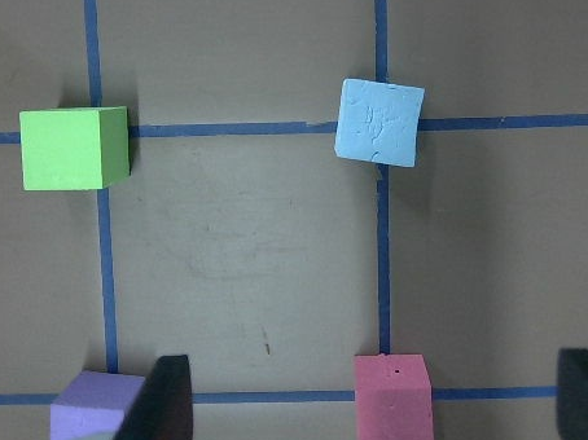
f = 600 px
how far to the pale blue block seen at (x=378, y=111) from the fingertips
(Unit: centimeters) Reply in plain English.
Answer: Straight-line range from the fingertips to the pale blue block seen at (x=378, y=111): 29.9 cm.
